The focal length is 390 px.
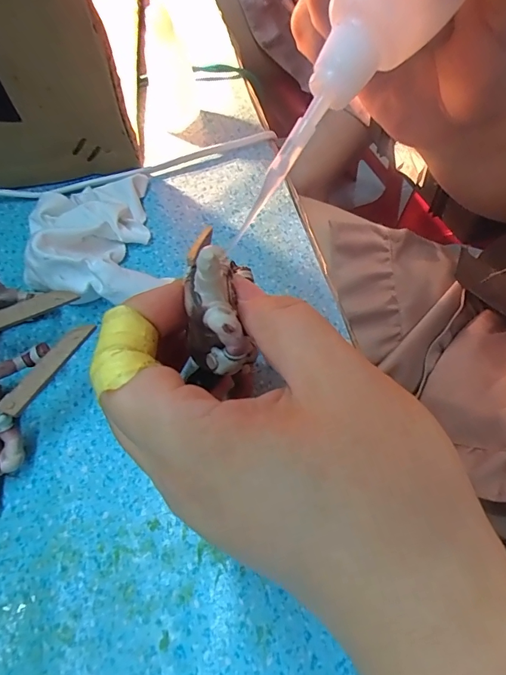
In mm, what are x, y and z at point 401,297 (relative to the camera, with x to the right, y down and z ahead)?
(123, -33, 323)

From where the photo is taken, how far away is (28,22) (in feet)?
0.573

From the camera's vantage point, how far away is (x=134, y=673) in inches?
4.95

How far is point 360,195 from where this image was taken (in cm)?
133.2

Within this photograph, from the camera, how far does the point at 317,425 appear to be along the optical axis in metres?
0.093

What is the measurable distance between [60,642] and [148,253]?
171 mm

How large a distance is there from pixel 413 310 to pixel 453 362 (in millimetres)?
51

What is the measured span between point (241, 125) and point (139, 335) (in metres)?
0.215

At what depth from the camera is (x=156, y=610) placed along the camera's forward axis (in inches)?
5.28

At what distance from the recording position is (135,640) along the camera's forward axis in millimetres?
130

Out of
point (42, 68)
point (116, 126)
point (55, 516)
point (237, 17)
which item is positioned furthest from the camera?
point (237, 17)

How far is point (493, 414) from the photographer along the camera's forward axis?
25.6cm

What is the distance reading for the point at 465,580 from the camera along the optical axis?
3.28 inches

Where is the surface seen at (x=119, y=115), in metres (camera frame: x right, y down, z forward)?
(-0.073, -0.122, 0.215)

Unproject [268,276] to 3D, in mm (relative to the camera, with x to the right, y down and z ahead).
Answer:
(8, -32, 205)

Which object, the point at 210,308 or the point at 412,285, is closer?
the point at 210,308

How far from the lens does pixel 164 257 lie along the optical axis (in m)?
0.214

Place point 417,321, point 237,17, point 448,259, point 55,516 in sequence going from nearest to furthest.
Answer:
1. point 55,516
2. point 417,321
3. point 448,259
4. point 237,17

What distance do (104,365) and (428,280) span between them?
0.310 meters

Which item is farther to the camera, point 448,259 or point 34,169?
point 448,259

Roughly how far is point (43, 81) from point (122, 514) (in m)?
0.207

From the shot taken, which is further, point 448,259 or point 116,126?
point 448,259

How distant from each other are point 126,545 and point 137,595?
0.017 m
